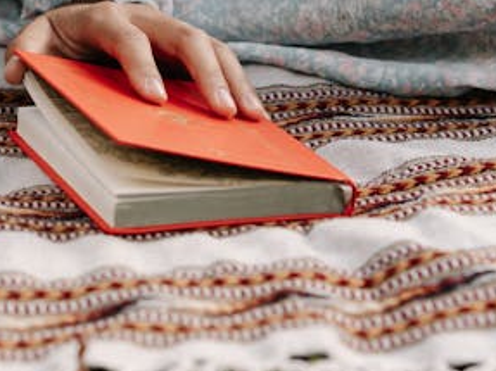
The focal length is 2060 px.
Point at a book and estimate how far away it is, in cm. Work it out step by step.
Pixel: (165, 156)
Endpoints: (19, 114), (351, 207)
Apparent span = √((351 - 19)² + (207 - 114)²) = 345 px
Physical span ≈ 17.0 cm
Depth = focal length × physical span / apparent span = 2060 × 17.0 / 345 = 101.5 cm
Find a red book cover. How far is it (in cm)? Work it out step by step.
Pixel: (173, 125)
Endpoints: (18, 56), (349, 180)
Apparent span = √((349 - 18)² + (180 - 56)²) = 353 px
Physical span ≈ 17.7 cm
Depth = focal length × physical span / apparent span = 2060 × 17.7 / 353 = 103.3 cm
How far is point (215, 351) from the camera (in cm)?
91.2
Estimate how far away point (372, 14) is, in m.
1.16
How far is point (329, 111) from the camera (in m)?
1.14
